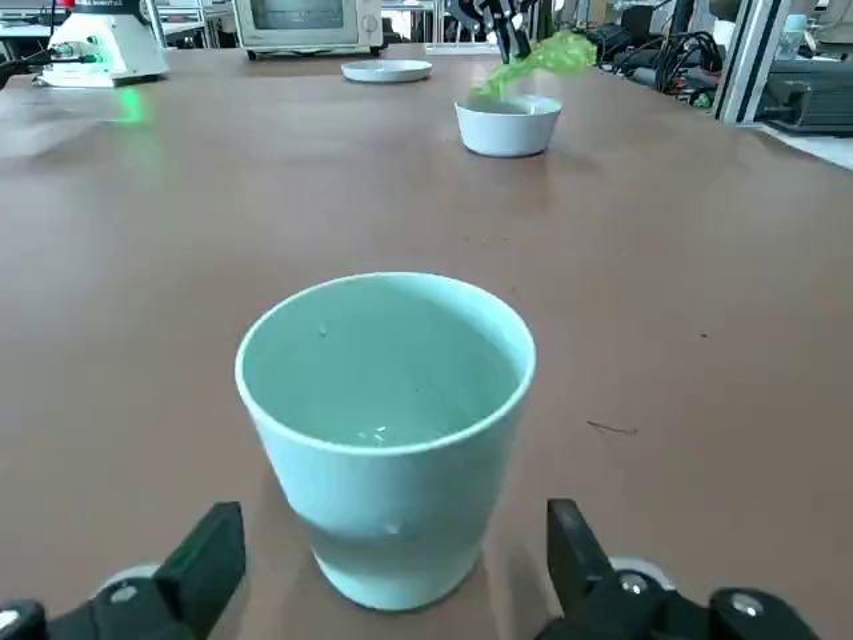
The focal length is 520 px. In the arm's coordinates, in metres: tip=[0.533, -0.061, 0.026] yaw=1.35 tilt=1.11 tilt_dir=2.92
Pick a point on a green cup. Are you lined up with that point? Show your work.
Green cup: pixel (388, 467)
Where the gripper would land if lowered straight down: (403, 560)
Gap right in the image ~ 0.000 m
Gap up in the image ~ -0.029 m (measured in the arm's xy plane; from this camera angle, the point appears above the landing spot)
Image right, in the arm's axes = (cos(yaw), sin(yaw)) = (cos(1.35), sin(1.35)) = (0.219, 0.976)
Image up, in the arm's axes = (-sin(yaw), cos(yaw)) = (-0.976, 0.219)
Move = gap right * image right + gap up * image up = 0.000 * (0.219, 0.976) + (-0.029) * (-0.976, 0.219) = (0.028, -0.006) m
Goal = tip + move = (0.533, -0.061) + (0.028, -0.006) = (0.561, -0.067) m
Distance to move = sqrt(0.028**2 + (-0.006)**2) = 0.029 m
Lined up (within 0.02 m)? 0.029 >= 0.02, so no
